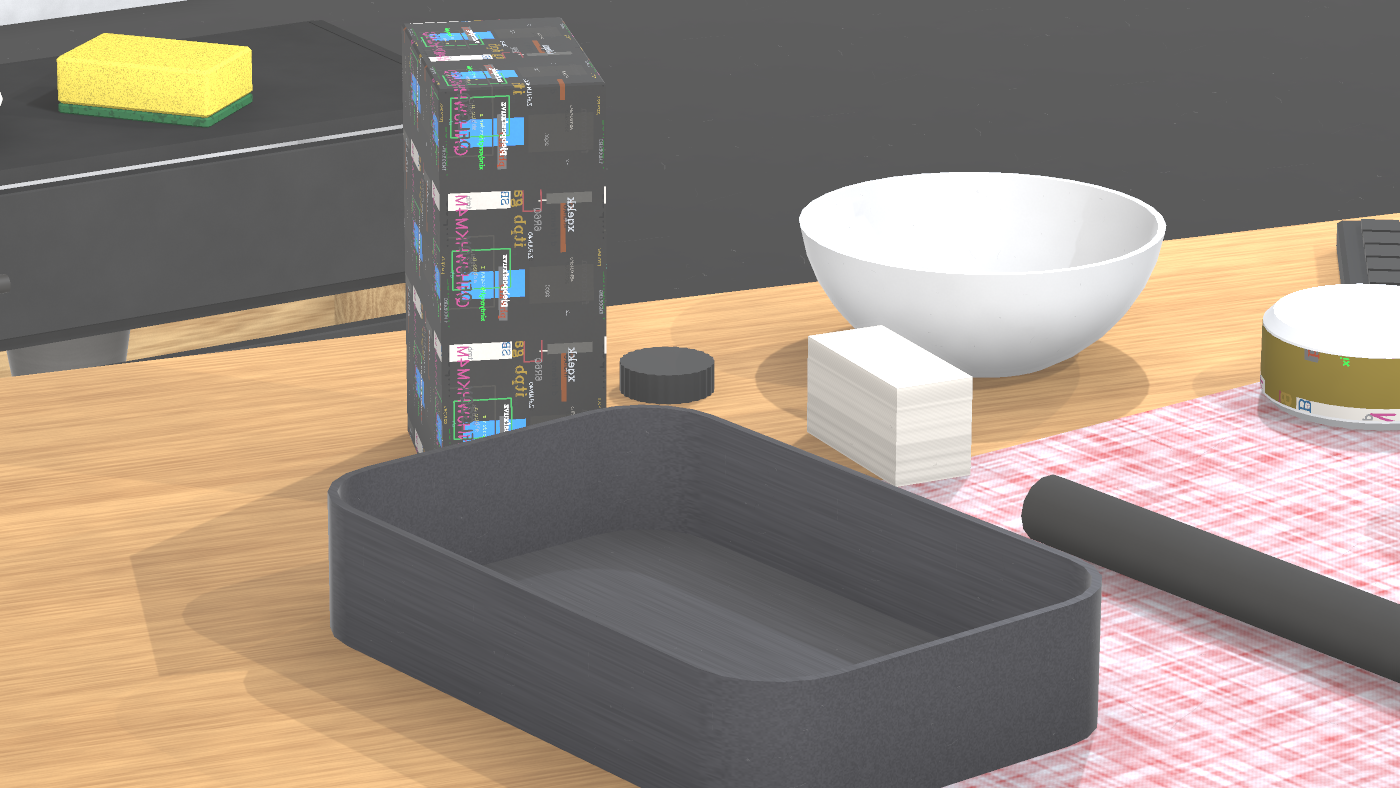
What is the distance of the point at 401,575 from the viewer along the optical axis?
1698mm

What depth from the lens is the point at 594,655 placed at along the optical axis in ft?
5.317

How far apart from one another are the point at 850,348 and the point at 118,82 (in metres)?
1.258

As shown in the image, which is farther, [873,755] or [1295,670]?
[1295,670]

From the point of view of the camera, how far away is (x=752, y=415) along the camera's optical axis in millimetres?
1969

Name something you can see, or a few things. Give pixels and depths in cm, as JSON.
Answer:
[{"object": "box", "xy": [502, 227], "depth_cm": 182.7}, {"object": "block", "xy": [889, 405], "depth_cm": 188.4}]

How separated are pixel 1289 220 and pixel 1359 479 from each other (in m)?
2.873

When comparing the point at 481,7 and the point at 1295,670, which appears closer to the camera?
the point at 1295,670

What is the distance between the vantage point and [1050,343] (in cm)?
198.9

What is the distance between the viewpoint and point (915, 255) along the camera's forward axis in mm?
2087

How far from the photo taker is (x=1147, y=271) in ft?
6.573

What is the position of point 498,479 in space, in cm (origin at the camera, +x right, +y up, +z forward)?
(-7.1, -3.0, 179.4)

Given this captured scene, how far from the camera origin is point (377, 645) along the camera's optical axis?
1.717 metres

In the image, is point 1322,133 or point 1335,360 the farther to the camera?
point 1322,133

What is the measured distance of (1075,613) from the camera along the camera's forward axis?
5.368 ft

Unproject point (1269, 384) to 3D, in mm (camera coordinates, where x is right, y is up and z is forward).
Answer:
(220, 4, 1975)

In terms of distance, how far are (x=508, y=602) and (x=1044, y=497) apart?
0.810 feet

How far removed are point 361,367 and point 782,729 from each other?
49.1 cm
